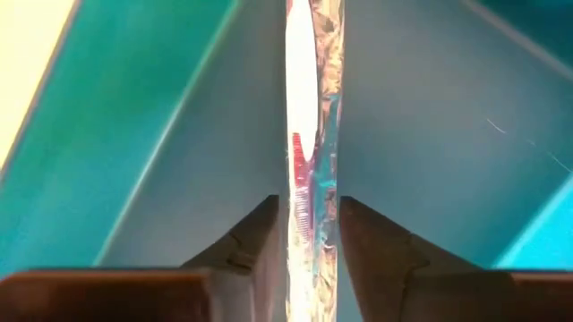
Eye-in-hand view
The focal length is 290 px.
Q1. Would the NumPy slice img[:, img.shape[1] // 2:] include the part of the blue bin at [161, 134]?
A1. no

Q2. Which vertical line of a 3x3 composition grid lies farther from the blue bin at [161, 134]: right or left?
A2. right

